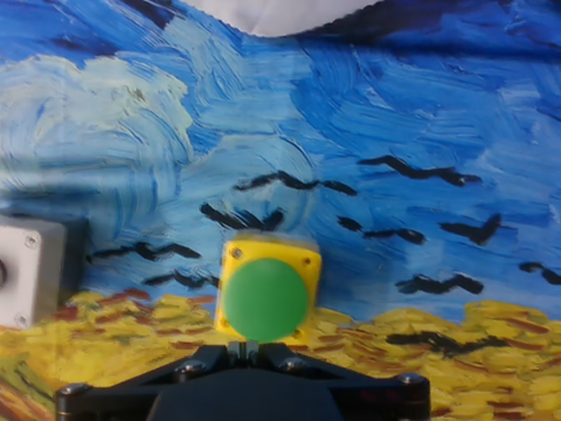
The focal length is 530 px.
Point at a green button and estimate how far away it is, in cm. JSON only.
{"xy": [265, 296], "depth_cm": 36.2}
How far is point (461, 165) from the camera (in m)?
0.426
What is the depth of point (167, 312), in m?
0.457
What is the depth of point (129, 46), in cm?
43.5
